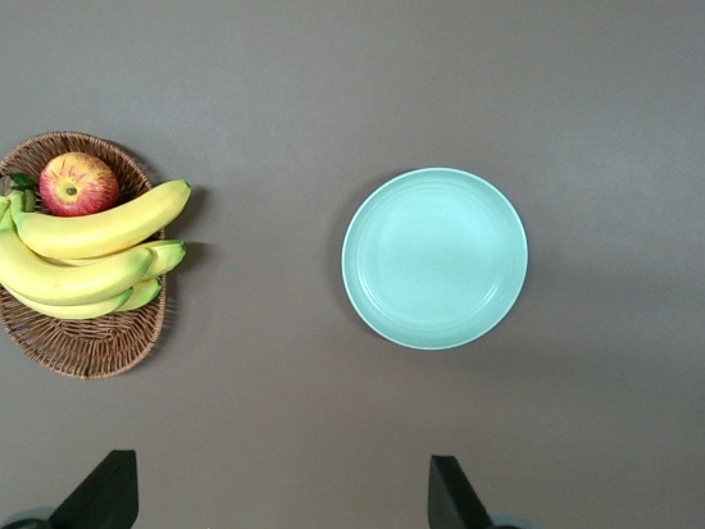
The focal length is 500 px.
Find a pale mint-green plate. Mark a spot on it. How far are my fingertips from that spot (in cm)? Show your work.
Where the fingertips would meet: at (284, 482), depth ≈ 16.4 cm
Pale mint-green plate: at (433, 258), depth ≈ 55.5 cm
Forward = object depth − fingertip depth = 55.5 − 16.4 = 39.1 cm
Right of the fingertips ≈ 14.2 cm
Down from the fingertips ≈ -10.4 cm
Distance = √(forward² + right² + down²) = √(39.1² + 14.2² + (-10.4)²) = 42.9 cm
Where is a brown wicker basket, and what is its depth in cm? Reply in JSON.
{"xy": [94, 347], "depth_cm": 59.5}
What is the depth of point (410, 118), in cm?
52.9
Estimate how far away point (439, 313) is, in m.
0.565
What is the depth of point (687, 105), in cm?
50.9
